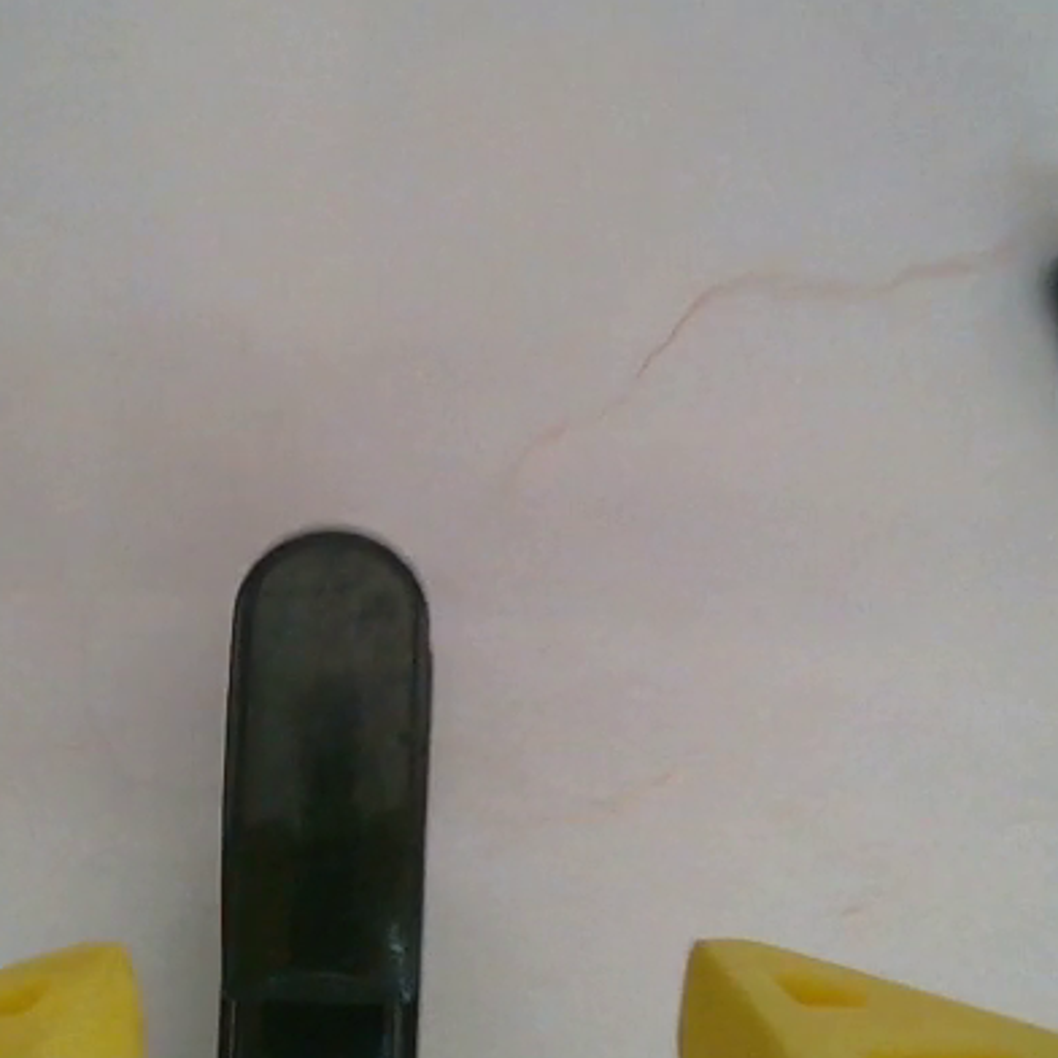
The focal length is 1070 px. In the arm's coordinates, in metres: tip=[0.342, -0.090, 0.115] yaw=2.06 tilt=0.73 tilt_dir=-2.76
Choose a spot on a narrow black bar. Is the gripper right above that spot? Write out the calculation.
Narrow black bar: at (327, 819)
Spot straight below the gripper: (375, 966)
Error right in the image ~ -0.007 m
Error up in the image ~ 0.019 m
Image right, in the arm's axes = (cos(yaw), sin(yaw)) = (cos(2.06), sin(2.06)) = (-0.470, 0.883)
Image up, in the arm's axes = (-sin(yaw), cos(yaw)) = (-0.883, -0.470)
Move = error right * image right + error up * image up = -0.007 * (-0.470, 0.883) + 0.019 * (-0.883, -0.470) = (-0.013, -0.015) m
Target = tip + move = (0.342, -0.090) + (-0.013, -0.015) = (0.329, -0.105) m
Distance to move = sqrt((-0.013)**2 + (-0.015)**2) = 0.01985 m
Lined up (within 0.02 m)? 0.01985 < 0.02, so yes
